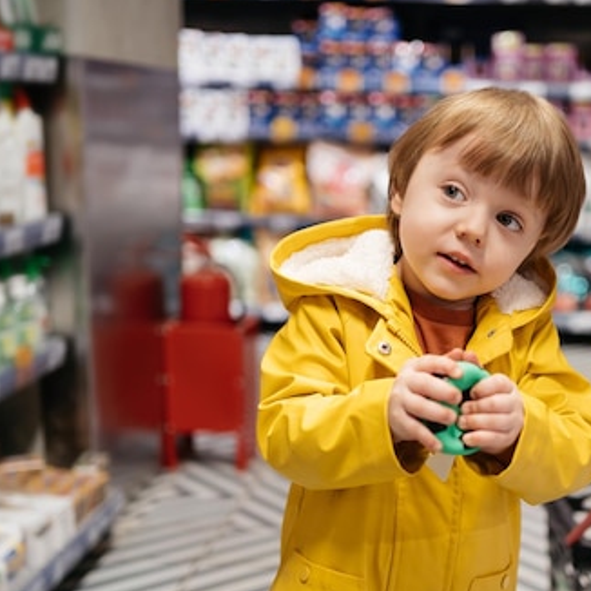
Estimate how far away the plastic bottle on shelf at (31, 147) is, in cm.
317.8
